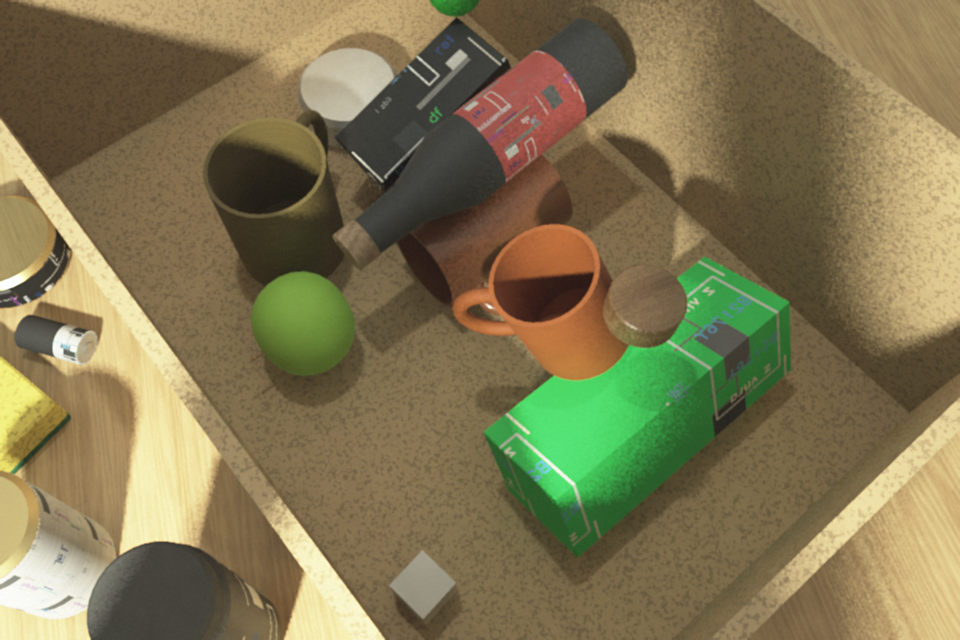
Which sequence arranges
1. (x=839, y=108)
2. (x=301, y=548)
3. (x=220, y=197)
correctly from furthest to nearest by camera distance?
(x=220, y=197), (x=839, y=108), (x=301, y=548)

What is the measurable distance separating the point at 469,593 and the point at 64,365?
345mm

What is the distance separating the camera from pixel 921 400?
0.613 meters

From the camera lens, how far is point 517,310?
566 mm

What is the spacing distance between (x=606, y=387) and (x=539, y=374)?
94 millimetres

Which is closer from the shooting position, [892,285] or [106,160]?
[892,285]

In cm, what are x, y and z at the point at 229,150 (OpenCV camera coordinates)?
(-17.9, -12.1, 62.8)

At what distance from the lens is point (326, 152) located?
692 mm

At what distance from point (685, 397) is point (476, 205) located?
0.193 meters

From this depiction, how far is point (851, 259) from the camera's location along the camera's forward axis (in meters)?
0.584

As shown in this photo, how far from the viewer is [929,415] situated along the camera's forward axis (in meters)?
0.459

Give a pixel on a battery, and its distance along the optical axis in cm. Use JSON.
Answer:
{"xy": [56, 339], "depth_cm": 63.6}

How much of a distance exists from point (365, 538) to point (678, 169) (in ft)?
1.189

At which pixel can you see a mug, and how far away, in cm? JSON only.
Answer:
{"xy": [547, 292], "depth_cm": 59.0}

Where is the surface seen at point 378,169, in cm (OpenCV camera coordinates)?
(-7.4, -11.0, 64.1)

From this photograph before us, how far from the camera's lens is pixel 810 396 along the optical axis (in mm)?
638

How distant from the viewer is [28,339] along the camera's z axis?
2.095 ft

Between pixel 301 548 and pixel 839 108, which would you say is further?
pixel 839 108

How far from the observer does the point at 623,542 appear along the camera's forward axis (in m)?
0.593
